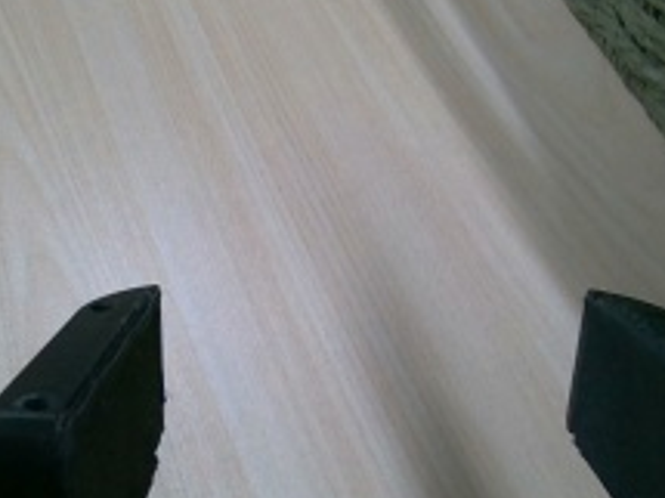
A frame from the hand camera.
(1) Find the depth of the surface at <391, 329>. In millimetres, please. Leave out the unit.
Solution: 177
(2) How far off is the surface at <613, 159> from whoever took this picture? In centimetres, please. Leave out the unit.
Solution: 18.1
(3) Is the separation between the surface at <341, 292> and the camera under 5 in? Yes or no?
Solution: no
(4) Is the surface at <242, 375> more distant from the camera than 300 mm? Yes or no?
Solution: no
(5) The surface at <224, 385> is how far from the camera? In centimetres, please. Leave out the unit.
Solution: 18.0
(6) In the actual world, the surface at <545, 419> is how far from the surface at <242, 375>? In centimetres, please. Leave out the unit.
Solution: 7.8
